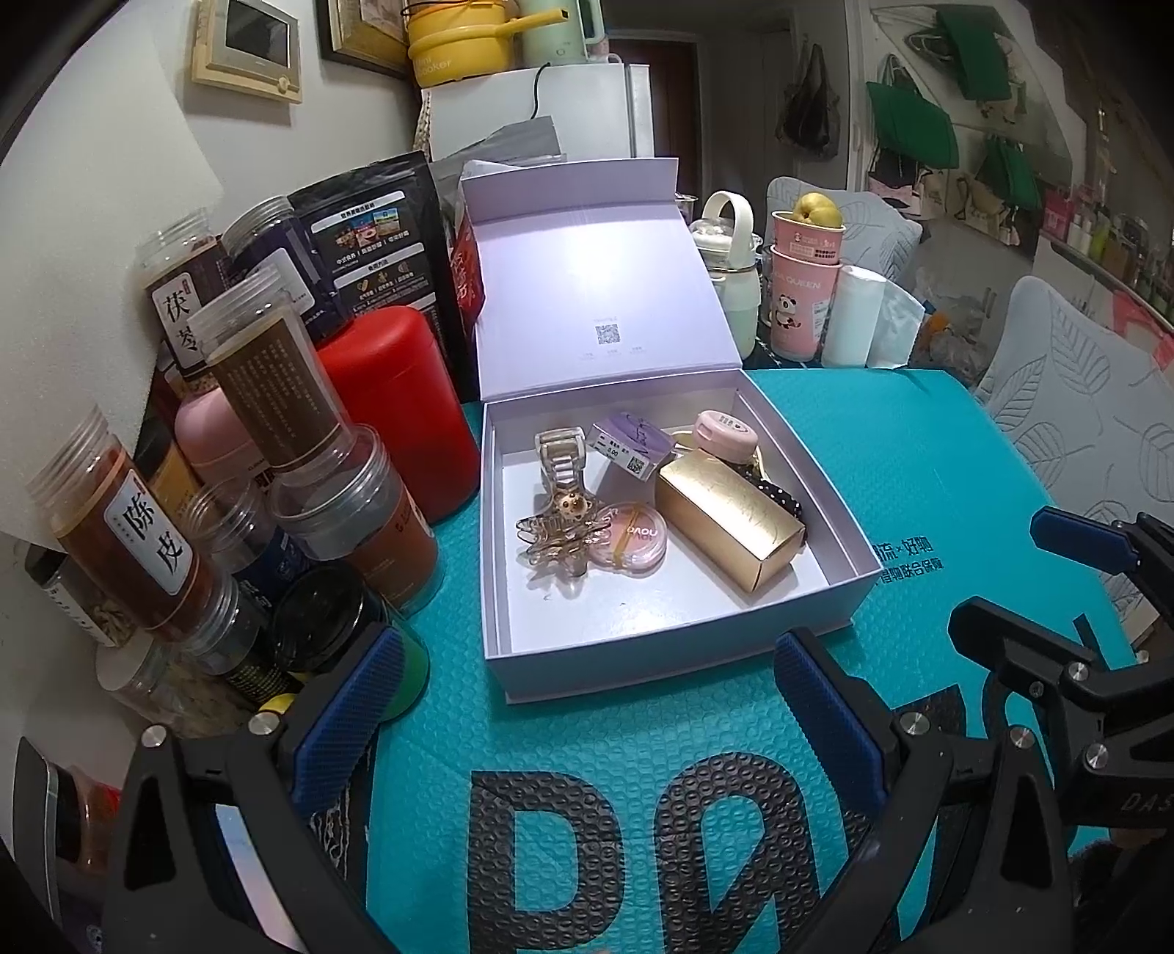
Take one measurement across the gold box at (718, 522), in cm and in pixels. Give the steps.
Real size ≈ 5.6 cm
Edge pixels: (696, 547), (753, 485)
Size in the image = √((753 - 696)² + (547 - 485)²) = 84 px
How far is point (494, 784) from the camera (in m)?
0.204
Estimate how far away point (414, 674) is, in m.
0.233
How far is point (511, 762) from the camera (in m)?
0.213
